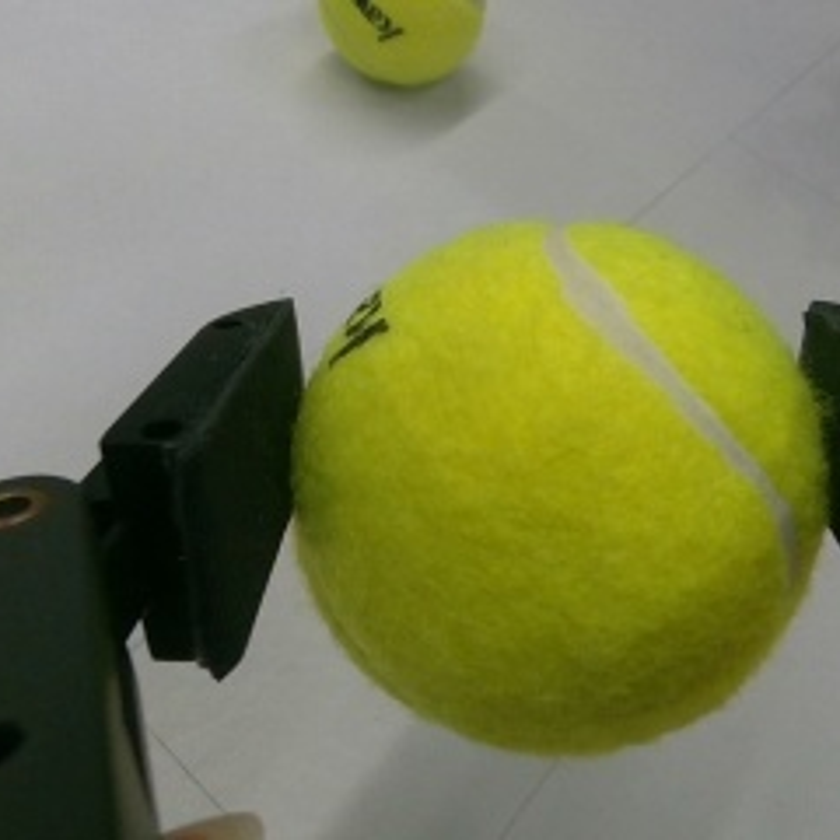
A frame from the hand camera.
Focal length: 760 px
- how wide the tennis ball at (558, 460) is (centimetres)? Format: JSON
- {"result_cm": 5.7}
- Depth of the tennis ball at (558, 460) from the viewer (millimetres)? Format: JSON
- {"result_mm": 67}
